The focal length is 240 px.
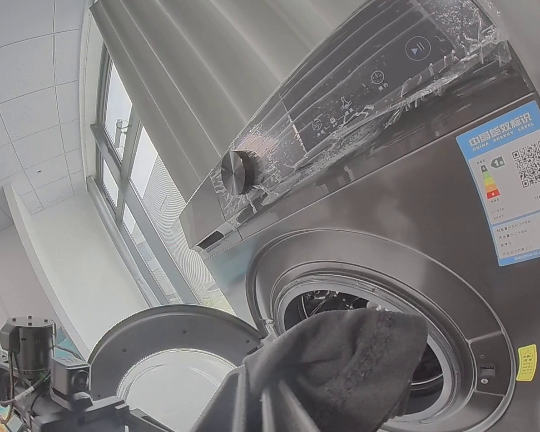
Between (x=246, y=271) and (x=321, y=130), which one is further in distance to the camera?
(x=246, y=271)

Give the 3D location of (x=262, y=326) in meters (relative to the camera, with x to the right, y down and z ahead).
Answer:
(-0.014, 0.239, 0.478)

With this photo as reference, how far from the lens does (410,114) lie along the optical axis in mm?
157

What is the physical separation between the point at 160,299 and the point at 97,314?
1000mm

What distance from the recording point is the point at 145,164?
2153 millimetres

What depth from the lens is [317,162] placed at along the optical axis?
225 mm

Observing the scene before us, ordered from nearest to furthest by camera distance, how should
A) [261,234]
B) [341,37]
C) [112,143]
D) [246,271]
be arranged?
[341,37], [261,234], [246,271], [112,143]

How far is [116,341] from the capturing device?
35.6cm

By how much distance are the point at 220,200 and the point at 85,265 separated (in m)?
3.820

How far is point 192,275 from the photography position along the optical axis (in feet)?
8.204

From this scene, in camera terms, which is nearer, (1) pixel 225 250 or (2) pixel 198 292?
(1) pixel 225 250

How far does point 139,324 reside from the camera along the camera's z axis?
0.377 meters

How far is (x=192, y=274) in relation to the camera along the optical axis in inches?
98.48

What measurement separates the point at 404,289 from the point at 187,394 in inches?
16.36

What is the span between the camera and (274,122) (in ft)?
0.821

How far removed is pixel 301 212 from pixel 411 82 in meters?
0.168

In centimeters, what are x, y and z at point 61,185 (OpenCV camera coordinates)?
(-316.7, -56.7, 284.7)
